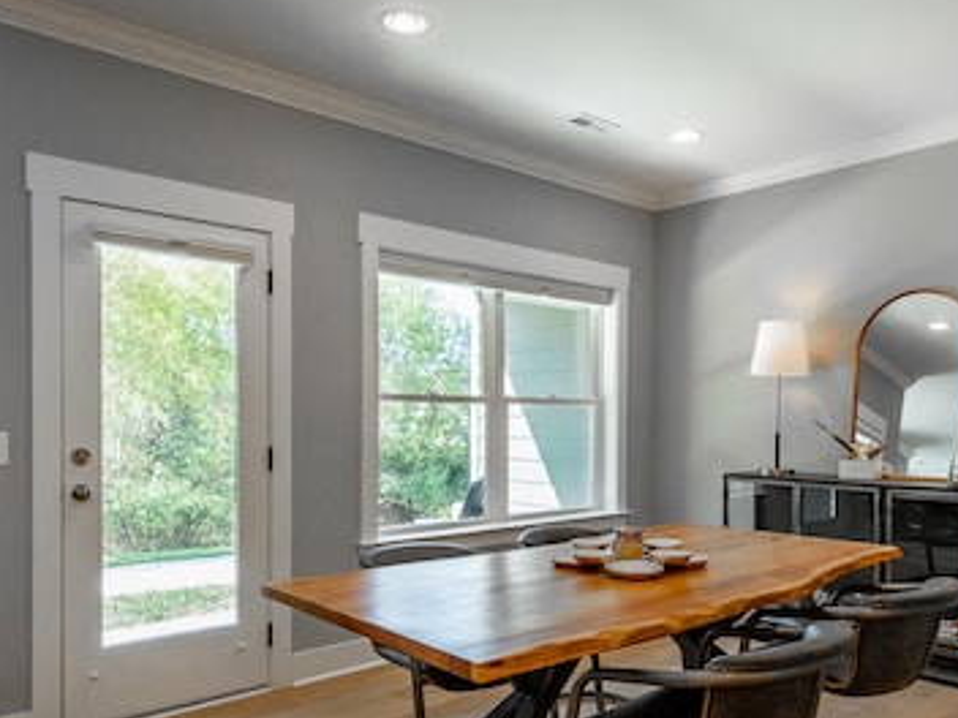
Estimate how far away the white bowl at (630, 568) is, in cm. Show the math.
Edge pixels: (602, 569), (665, 566)
Physical span ≈ 18.7 cm
Span in pixels = √((665 - 602)² + (569 - 566)²) = 63 px
Focal length ≈ 810 px
Distance = focal length · physical span / span in pixels = 810 · 18.7 / 63 = 240.4 cm
